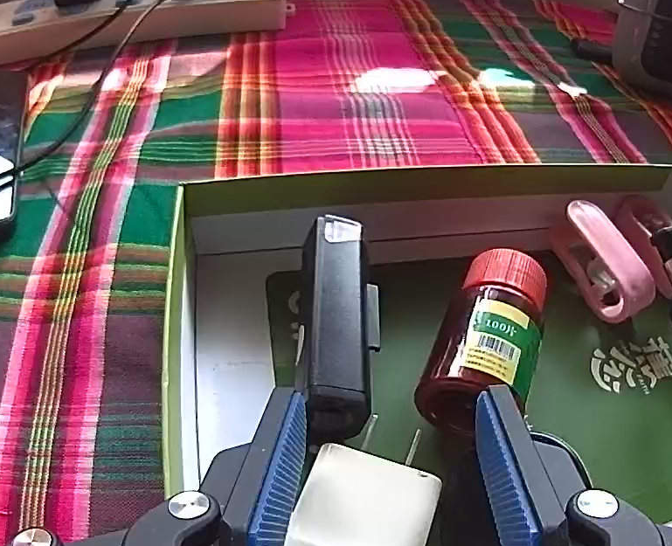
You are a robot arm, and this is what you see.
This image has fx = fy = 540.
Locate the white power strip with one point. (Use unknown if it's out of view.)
(191, 18)
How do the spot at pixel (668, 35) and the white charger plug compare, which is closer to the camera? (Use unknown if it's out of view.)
The white charger plug.
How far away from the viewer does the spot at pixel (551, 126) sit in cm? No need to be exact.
28 cm.
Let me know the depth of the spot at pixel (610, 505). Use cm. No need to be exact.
7 cm.
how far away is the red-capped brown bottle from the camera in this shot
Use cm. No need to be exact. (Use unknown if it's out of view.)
14 cm.
